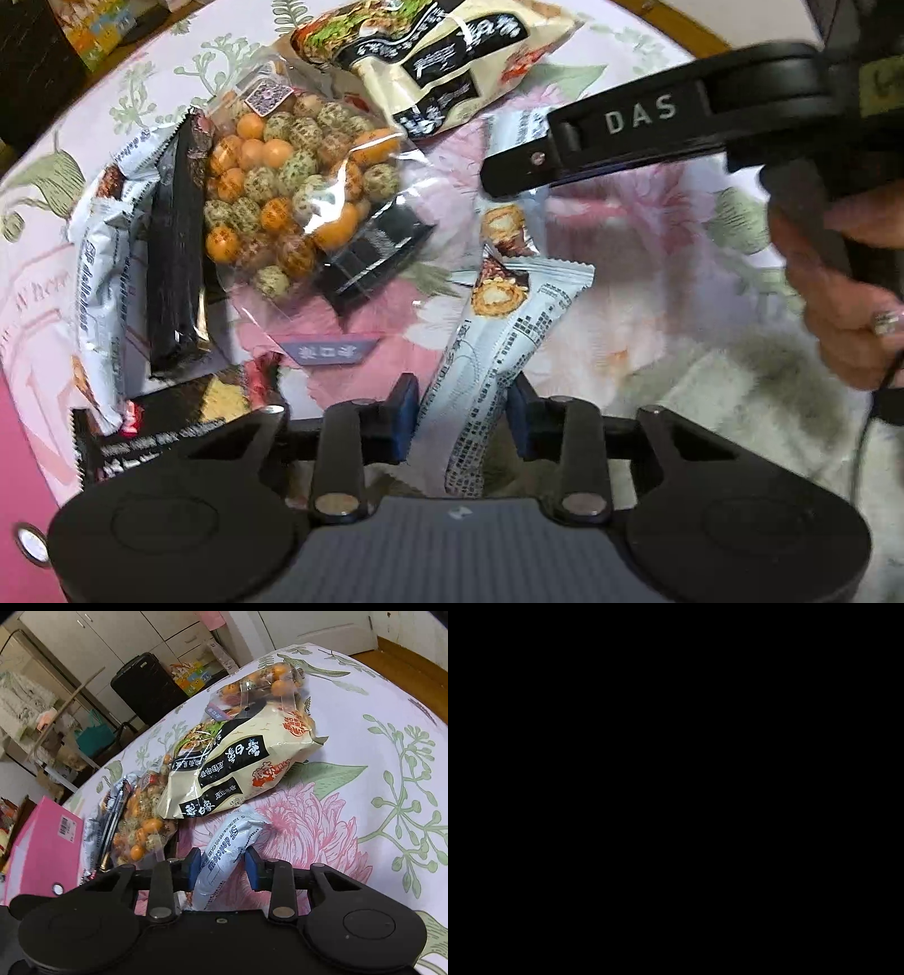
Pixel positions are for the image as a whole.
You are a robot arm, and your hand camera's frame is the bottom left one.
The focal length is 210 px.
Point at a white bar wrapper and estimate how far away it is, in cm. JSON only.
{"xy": [233, 846], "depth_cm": 12.2}
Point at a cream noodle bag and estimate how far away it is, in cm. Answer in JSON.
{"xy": [246, 762], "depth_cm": 15.2}
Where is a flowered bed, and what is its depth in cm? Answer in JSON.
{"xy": [364, 746], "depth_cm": 13.9}
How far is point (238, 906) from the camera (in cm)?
13.2
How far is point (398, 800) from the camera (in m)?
0.107
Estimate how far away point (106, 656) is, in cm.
109.5
